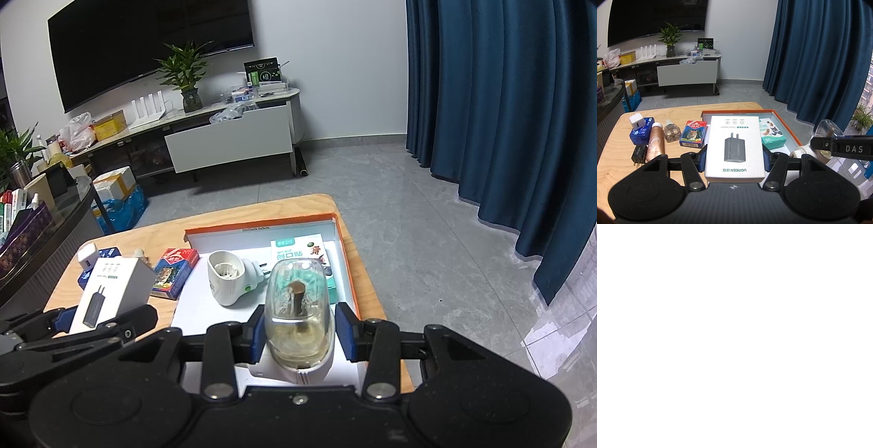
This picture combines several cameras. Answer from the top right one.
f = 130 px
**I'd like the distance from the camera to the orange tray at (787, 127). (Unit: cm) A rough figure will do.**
Approximately 33 centimetres.

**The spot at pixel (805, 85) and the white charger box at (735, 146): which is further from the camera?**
The spot at pixel (805, 85) sits farther back.

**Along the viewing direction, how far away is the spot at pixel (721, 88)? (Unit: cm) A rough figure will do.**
It's roughly 160 centimetres from the lens.

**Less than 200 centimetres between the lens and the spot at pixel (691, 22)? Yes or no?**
Yes.

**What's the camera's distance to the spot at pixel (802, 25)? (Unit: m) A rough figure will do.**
It's about 0.92 metres away.

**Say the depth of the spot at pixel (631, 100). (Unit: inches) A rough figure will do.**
Depth: 36 inches.

